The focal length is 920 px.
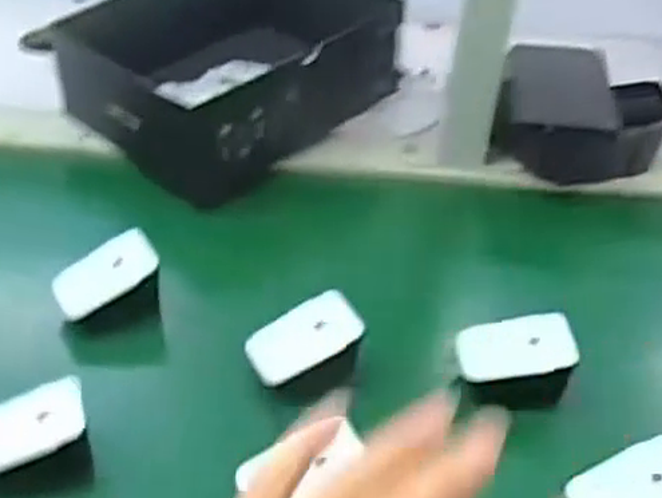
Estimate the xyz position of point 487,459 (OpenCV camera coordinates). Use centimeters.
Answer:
(5.0, 6.8, 29.7)

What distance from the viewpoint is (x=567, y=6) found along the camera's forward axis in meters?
1.441

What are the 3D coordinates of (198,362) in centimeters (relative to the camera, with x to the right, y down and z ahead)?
(-10.3, 8.8, 71.0)

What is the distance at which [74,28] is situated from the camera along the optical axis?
76.3cm

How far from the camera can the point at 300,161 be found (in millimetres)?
754

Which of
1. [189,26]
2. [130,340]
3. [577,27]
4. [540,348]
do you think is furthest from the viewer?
[577,27]

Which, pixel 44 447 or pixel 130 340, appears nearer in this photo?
pixel 44 447

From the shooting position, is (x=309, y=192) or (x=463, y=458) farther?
(x=309, y=192)

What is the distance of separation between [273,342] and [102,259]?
0.132m

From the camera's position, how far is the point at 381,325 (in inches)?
32.89

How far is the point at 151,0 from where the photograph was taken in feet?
2.621

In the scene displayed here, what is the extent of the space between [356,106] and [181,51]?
6.51 inches

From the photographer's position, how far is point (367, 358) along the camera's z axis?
83.3 centimetres

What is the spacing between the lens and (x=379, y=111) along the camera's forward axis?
0.849 meters

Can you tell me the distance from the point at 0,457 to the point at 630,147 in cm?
52.2

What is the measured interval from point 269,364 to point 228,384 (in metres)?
0.175

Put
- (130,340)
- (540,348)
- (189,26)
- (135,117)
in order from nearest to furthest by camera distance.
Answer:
(540,348) < (130,340) < (135,117) < (189,26)

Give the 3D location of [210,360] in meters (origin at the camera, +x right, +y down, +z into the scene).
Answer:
(-0.095, 0.088, 0.718)

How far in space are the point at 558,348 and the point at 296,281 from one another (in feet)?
0.893

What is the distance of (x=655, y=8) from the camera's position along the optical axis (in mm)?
1414

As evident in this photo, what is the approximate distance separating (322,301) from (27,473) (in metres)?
0.206

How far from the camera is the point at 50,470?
1.688 ft

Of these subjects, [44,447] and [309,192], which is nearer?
[44,447]
